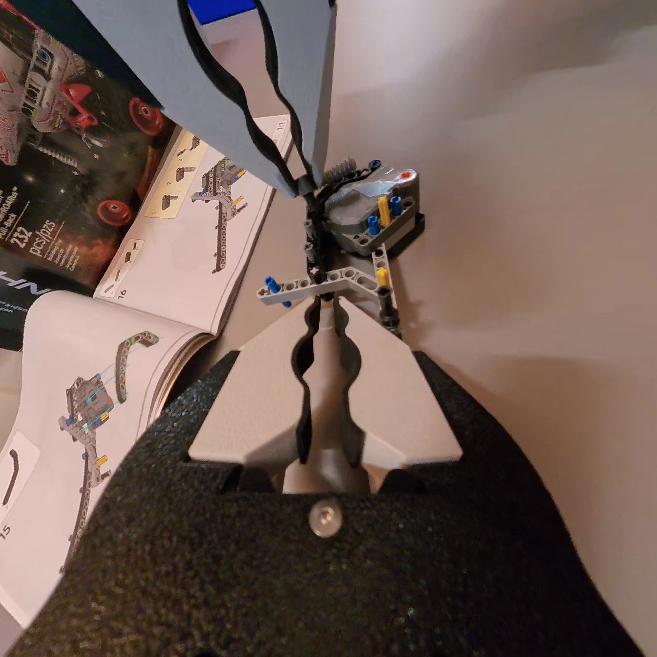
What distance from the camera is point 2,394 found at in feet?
0.72

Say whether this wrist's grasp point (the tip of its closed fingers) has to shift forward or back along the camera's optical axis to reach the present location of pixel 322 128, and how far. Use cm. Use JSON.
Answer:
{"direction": "back", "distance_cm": 4.2}

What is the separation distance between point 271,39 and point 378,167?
0.09m

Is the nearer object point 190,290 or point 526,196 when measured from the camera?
point 526,196

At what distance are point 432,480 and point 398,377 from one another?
1.25 inches

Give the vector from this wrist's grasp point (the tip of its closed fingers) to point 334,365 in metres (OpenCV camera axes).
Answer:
(0.004, 0.036, 0.004)

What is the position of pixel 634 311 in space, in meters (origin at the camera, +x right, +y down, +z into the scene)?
(0.141, -0.008, 0.127)

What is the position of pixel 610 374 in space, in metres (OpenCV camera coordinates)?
(0.125, 0.020, 0.122)

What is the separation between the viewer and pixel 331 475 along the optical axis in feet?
0.46

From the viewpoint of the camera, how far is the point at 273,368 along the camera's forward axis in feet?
0.29

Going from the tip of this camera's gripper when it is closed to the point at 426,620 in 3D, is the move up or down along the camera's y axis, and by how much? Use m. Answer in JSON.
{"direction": "down", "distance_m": 0.056}

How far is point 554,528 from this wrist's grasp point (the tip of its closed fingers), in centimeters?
12.1

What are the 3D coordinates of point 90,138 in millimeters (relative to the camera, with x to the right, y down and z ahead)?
(-180, -144, 209)

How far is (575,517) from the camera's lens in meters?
0.11

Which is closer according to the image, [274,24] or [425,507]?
[425,507]

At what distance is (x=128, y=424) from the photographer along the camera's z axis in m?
0.16

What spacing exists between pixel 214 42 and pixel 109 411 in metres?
0.40

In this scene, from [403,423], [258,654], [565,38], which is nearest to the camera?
[258,654]

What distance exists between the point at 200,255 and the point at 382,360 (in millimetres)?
177

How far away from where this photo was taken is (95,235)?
0.717 ft

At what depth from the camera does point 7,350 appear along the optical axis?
0.771ft

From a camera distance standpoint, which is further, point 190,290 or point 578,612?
point 190,290

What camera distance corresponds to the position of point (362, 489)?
133 mm

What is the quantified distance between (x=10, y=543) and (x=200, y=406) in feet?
0.73

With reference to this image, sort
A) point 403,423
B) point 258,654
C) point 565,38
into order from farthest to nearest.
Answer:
point 565,38 → point 403,423 → point 258,654

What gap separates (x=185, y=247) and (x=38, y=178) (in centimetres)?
9.4

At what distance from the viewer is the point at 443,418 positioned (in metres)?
0.07
